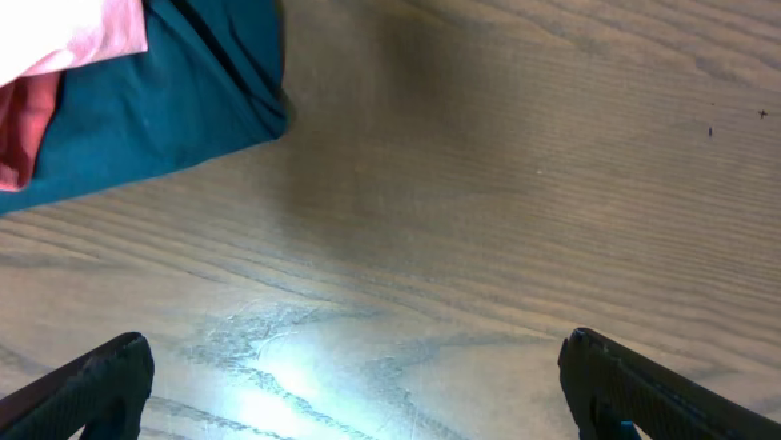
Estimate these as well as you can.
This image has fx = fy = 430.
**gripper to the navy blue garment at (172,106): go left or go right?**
left

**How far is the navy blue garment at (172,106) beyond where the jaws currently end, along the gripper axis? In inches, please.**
5.4 inches

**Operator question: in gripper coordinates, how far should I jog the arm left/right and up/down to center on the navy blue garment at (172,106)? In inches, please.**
3.5 inches to the left and 0.9 inches up

